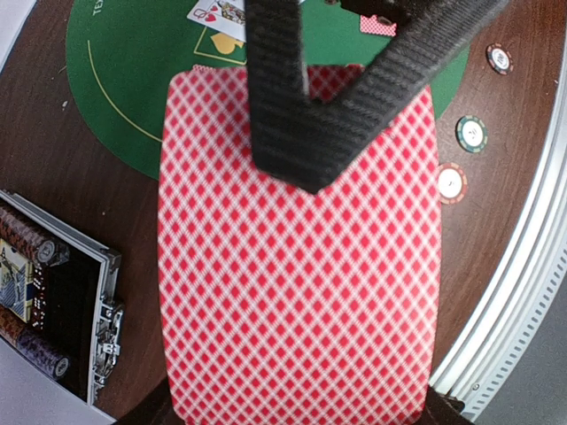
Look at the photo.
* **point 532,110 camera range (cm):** 26
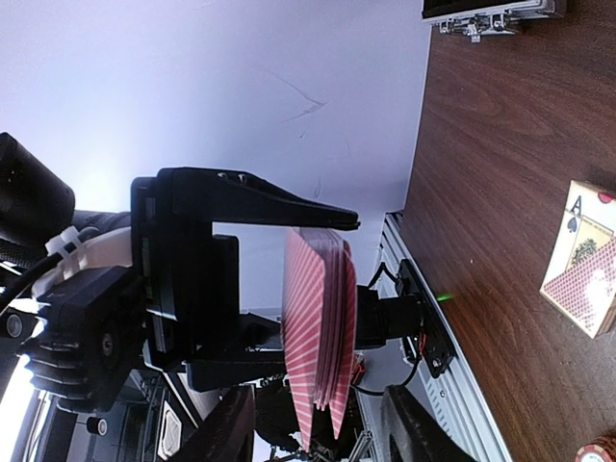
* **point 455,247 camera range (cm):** 38
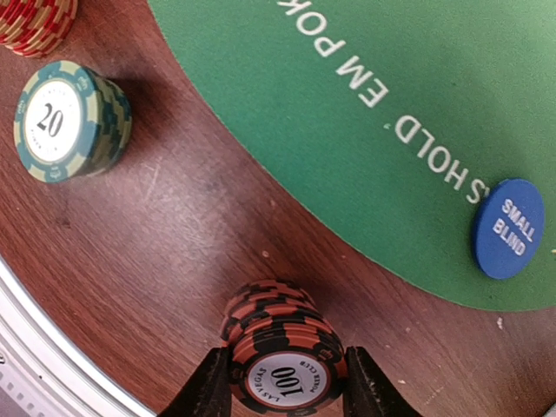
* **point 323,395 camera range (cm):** 6
